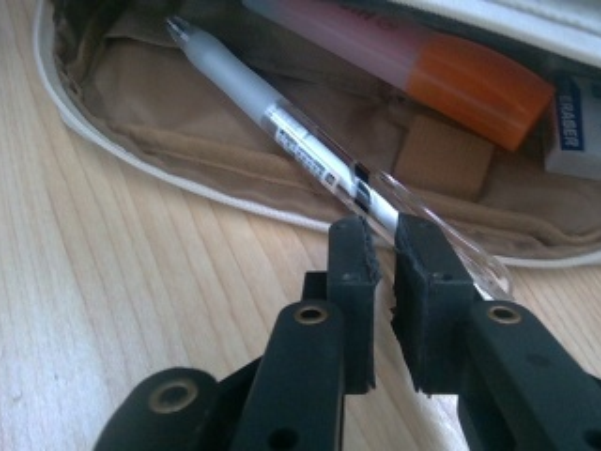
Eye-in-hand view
After a left-right flip of the image, is the white eraser to the right or left of the tan block at (440, 156)?

Left

If a hand at the photo's centre reaches for the white eraser, does it go left or right?

Right

